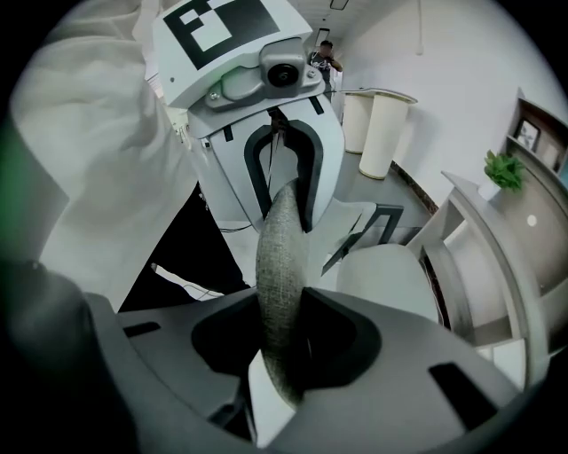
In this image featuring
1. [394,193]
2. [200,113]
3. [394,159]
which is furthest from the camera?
[394,159]

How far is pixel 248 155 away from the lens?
0.088 metres

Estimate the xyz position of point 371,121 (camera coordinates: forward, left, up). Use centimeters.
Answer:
(84.8, -69.7, 86.6)

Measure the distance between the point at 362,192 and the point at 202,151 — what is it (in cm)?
274.0

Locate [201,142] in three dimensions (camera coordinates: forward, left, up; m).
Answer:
(2.135, 1.746, 1.627)

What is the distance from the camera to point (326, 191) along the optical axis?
97 mm

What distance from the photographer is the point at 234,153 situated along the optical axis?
0.086 meters

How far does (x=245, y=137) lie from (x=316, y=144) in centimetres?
5.0

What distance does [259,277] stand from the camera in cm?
8.3

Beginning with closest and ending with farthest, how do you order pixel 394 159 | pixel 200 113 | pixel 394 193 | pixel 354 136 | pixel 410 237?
pixel 200 113
pixel 410 237
pixel 394 193
pixel 394 159
pixel 354 136

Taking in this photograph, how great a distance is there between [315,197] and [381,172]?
1349mm

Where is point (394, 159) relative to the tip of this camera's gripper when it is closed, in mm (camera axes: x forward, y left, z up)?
(1060, -1185, 772)

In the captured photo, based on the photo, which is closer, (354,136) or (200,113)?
(200,113)

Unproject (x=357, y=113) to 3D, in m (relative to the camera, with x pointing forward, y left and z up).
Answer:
(1.164, -0.785, 1.269)

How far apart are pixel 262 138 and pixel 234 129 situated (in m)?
0.021

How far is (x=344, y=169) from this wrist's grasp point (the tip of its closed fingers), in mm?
1397

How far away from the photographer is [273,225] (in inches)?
4.01

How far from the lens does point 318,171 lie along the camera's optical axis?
9.1 centimetres

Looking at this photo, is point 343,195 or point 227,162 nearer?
point 227,162

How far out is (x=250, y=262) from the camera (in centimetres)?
97.9

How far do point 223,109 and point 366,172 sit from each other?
138.5 centimetres

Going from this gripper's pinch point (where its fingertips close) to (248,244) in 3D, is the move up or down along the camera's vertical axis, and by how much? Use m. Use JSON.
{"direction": "down", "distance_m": 0.111}

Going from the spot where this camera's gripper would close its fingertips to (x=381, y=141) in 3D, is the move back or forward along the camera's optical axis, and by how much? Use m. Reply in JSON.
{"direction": "forward", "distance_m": 0.755}

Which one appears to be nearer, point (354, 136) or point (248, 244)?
point (248, 244)

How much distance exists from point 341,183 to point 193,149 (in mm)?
2858

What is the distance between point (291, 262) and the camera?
0.089 m

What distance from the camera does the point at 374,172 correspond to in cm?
107.2
